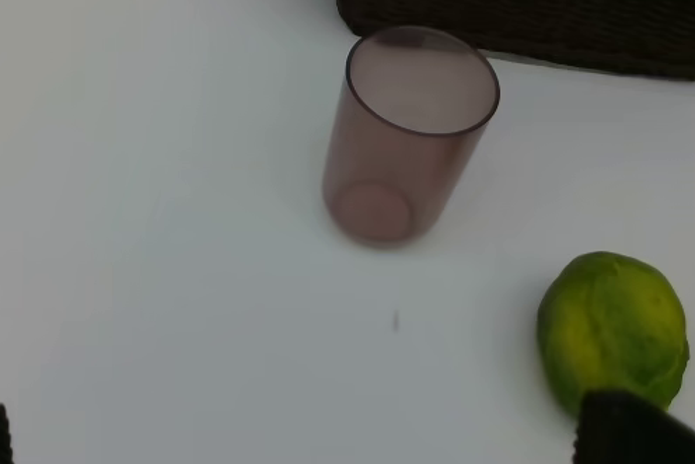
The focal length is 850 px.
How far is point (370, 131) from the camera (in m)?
0.363
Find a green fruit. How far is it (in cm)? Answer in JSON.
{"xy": [611, 317], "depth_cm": 36.2}
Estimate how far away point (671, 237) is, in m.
0.460
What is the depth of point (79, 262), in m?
0.411
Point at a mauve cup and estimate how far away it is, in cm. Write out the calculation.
Pixel: (419, 100)
Endpoints: (389, 244), (433, 30)
Span in the image = sqrt((433 - 389)**2 + (244 - 30)**2) = 218 px
Real span ~ 10.6 cm
Depth = focal length * real span / span in the image = 850 * 10.6 / 218 = 41.3 cm
